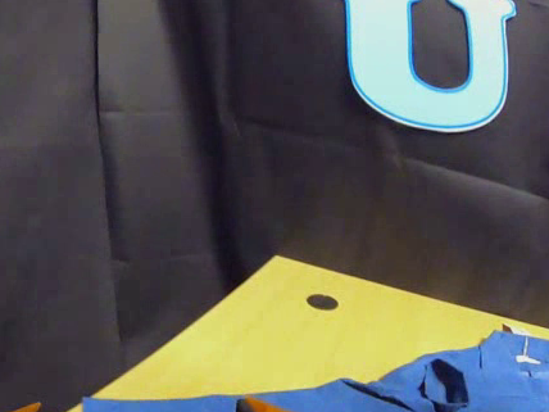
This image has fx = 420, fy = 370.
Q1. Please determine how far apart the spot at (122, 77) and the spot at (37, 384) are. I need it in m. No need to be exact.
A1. 0.74 m

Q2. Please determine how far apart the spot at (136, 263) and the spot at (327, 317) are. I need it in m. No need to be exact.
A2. 0.48 m

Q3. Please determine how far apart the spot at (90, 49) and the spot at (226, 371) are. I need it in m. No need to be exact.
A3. 0.71 m

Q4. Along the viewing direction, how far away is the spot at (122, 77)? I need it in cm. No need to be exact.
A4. 75 cm

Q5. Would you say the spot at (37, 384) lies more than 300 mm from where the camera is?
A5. Yes

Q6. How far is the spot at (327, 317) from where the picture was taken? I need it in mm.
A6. 567 mm

